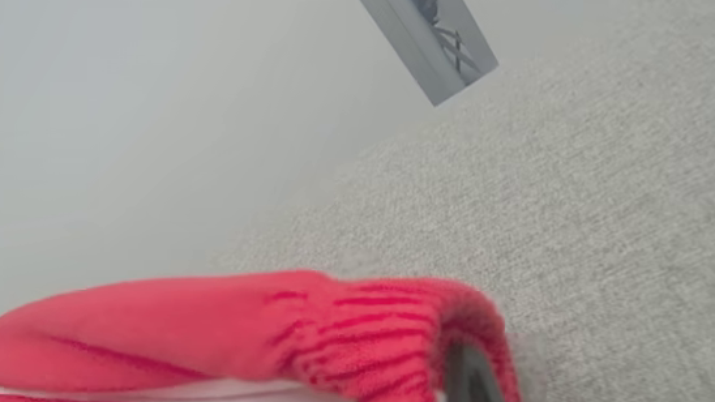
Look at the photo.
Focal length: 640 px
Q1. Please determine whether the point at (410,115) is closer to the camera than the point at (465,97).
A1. Nope

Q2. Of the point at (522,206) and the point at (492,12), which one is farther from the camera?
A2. The point at (492,12)

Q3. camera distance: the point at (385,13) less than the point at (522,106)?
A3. Nope

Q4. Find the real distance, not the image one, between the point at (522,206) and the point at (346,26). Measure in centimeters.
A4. 42.8 cm

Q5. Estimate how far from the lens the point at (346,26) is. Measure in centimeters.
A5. 58.0 cm

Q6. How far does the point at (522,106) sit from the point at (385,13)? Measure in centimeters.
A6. 35.9 cm

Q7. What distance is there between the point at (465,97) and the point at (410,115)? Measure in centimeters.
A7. 33.1 cm

